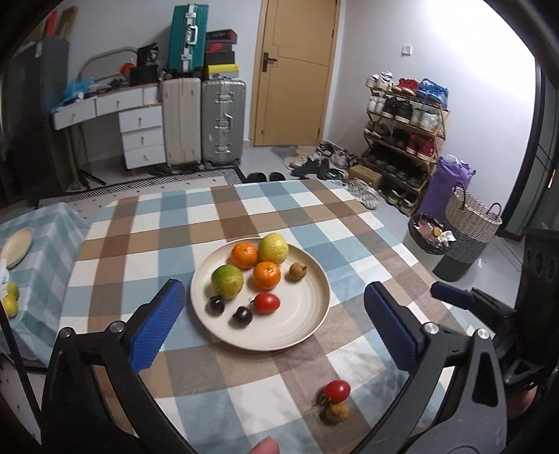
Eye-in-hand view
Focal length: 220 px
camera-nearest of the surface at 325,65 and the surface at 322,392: the surface at 322,392
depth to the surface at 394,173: 145 centimetres
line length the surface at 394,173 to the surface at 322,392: 164 centimetres
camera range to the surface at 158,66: 115 centimetres
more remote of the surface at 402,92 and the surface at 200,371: the surface at 402,92
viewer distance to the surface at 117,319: 22 centimetres
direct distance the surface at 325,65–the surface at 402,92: 124 centimetres
